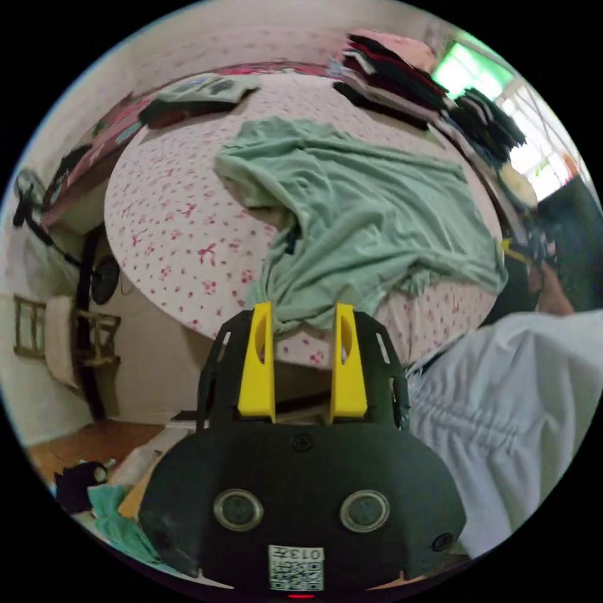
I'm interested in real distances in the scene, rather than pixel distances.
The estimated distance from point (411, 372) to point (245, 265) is 27.2 centimetres.
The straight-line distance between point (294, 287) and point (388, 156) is 35.3 centimetres.
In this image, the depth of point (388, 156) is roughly 26.8 centimetres.
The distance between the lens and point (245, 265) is 21.0 centimetres.
